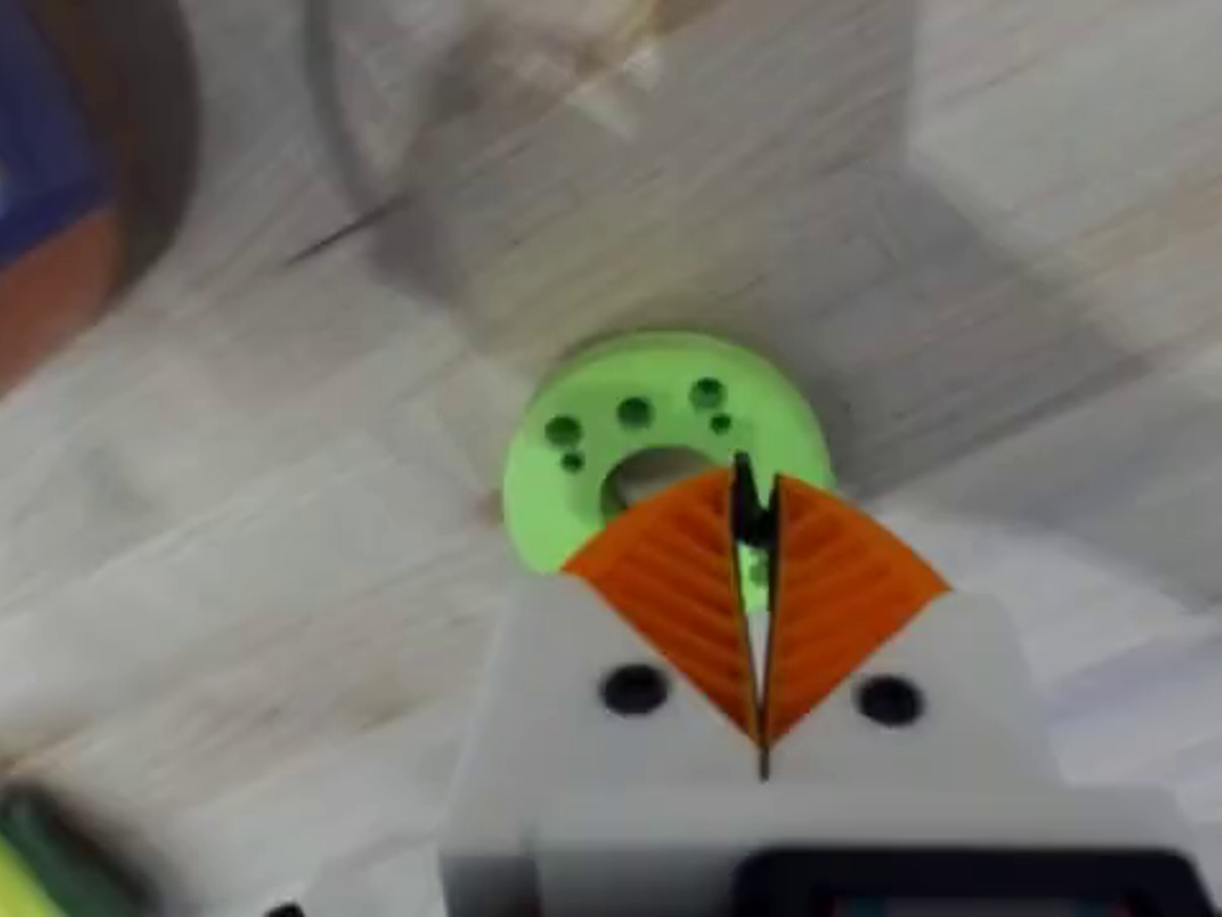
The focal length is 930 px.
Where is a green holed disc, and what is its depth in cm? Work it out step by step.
Position in the image: (668, 390)
Opposite edges: (505, 478), (798, 390)
Size in pixels = sqrt((798 - 505)^2 + (478 - 390)^2) = 306 px
Physical size ≈ 7.9 cm
Distance = focal length * physical size / size in pixels = 930 * 7.9 / 306 = 24.0 cm
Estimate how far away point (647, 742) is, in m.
0.113
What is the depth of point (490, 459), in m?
0.264
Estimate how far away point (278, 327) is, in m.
0.243
